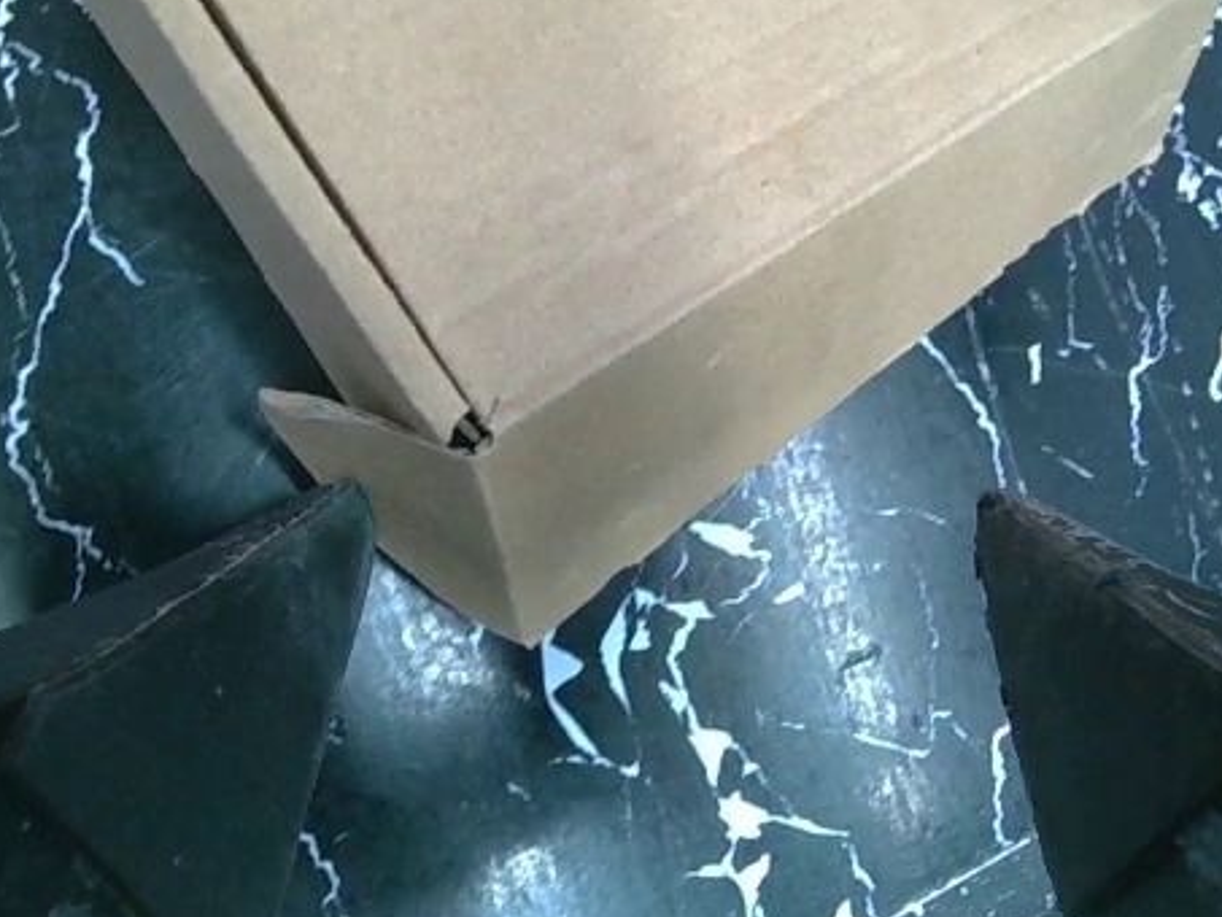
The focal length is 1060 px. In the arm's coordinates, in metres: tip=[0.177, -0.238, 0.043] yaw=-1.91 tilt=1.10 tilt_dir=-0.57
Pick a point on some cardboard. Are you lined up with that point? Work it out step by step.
Cardboard: pixel (616, 74)
Spot straight below the gripper: (637, 519)
Gap right in the picture ≈ -0.015 m
Gap up in the picture ≈ 0.056 m
Picture right, in the arm's axes = (cos(yaw), sin(yaw)) = (cos(-1.91), sin(-1.91)) = (-0.333, -0.943)
Picture up, in the arm's axes = (-sin(yaw), cos(yaw)) = (0.943, -0.333)
Move = gap right × picture right + gap up × picture up = -0.015 × (-0.333, -0.943) + 0.056 × (0.943, -0.333) = (0.058, -0.005) m
New position = tip + move = (0.177, -0.238) + (0.058, -0.005) = (0.235, -0.243) m
Length of the move = √(0.058² + (-0.005)²) = 0.058 m
Lined up (within 0.02 m)? 0.058 ≥ 0.02, so no
